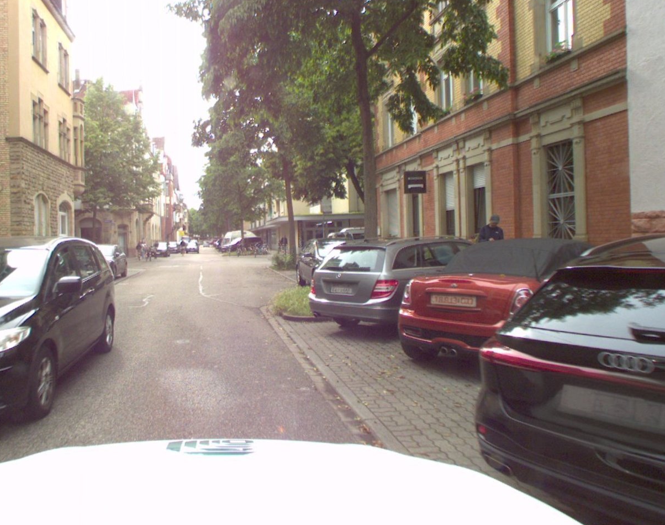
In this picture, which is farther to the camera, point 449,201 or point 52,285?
point 449,201

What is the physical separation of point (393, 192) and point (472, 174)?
7406 mm

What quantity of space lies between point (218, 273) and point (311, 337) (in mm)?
15271

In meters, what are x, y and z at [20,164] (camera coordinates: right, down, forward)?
(-11.68, -3.63, 17.87)

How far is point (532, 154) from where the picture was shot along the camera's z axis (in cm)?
1459

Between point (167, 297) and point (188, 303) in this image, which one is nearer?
point (188, 303)

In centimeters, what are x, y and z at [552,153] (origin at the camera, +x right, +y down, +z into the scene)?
(488, -256, 1409)

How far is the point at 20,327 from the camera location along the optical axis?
4.12 meters

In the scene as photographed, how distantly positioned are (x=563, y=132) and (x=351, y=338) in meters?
8.16

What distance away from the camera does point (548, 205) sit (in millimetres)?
14231

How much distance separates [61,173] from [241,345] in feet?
66.2

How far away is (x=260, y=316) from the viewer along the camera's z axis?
10466 millimetres

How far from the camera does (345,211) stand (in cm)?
4896

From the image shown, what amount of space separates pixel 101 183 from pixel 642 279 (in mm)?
38579

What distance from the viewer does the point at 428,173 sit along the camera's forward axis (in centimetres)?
1976

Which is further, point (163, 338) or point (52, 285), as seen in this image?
point (163, 338)

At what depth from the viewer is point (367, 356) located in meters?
7.00

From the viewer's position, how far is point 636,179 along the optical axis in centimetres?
1156

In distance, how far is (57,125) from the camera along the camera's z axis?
2258 centimetres

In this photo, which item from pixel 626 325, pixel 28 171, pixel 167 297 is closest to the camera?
pixel 626 325

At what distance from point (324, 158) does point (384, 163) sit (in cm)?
936

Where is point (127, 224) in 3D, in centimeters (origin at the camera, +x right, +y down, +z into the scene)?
(-1953, -342, 4779)

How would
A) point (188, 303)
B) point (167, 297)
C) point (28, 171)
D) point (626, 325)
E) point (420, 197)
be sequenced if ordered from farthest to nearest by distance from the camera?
point (420, 197) > point (28, 171) > point (167, 297) > point (188, 303) > point (626, 325)
